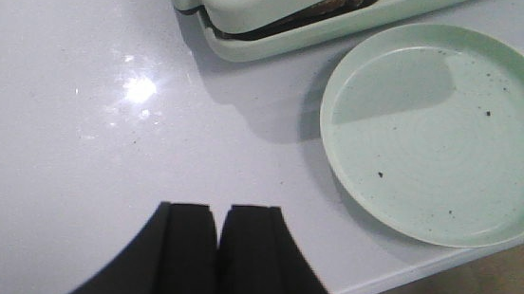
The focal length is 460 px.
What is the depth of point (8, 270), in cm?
35.5
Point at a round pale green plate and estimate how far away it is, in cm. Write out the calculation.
Location: (421, 116)
Edges: (422, 25), (422, 239)
Size in the image = 239 - 25 = 214 px
Physical size ≈ 17.7 cm
Depth = focal length · physical size / size in the image = 460 · 17.7 / 214 = 38.0 cm
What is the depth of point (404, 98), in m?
0.384
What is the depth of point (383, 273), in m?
0.339
